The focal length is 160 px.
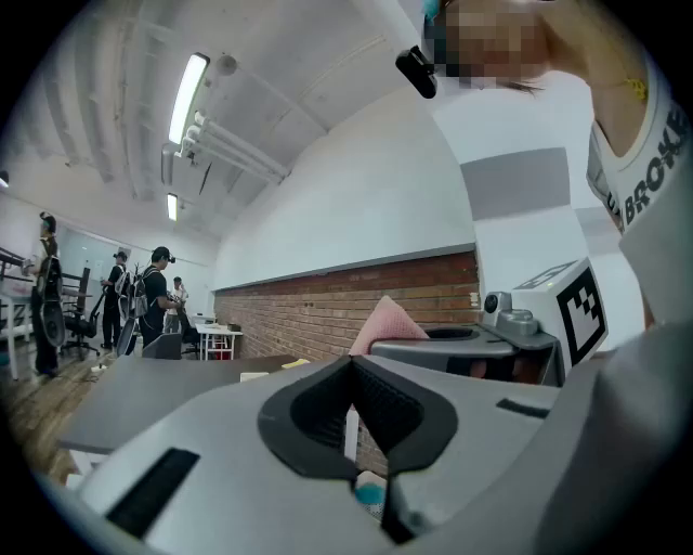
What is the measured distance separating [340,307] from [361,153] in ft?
3.814

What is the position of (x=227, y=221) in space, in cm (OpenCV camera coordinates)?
(-313.7, -138.6, 362.1)

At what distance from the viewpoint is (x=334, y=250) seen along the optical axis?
3.323 feet

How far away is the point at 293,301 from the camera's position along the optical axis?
1397mm

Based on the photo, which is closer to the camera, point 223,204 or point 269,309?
point 269,309

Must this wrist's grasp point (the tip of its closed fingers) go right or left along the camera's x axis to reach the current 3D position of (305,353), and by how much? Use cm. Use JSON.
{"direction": "left", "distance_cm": 33.1}

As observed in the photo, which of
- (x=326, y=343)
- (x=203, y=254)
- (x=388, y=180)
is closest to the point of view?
(x=388, y=180)

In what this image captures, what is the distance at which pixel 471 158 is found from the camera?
39.0 centimetres

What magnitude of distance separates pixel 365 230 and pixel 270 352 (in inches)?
59.83

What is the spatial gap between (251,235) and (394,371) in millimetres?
2701

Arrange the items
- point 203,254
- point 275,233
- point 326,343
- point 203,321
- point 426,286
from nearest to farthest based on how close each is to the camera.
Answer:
point 426,286 → point 326,343 → point 275,233 → point 203,321 → point 203,254

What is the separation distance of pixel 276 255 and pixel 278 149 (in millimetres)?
1587

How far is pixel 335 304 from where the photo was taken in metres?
1.094

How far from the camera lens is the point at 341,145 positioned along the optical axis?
1.299 m

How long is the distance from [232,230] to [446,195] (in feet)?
14.576

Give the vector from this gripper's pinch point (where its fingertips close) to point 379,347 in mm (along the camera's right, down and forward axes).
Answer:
(13, -4, -7)

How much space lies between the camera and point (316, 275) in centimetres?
126.4

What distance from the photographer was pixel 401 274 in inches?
33.10

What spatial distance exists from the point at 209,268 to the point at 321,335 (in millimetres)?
5020

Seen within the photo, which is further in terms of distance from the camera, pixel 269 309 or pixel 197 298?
pixel 197 298

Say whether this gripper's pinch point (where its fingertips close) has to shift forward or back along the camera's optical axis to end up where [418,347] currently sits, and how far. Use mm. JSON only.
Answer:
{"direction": "back", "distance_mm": 20}

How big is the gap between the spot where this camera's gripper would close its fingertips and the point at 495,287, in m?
0.575

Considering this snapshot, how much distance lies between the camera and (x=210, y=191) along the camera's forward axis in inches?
99.73

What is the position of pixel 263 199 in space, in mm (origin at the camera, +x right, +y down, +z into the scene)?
(-1359, -1208, 2347)

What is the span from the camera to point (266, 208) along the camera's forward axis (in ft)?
6.879

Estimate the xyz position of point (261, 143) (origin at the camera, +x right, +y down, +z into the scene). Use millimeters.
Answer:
(-1171, -1784, 1719)

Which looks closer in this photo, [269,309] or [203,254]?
[269,309]
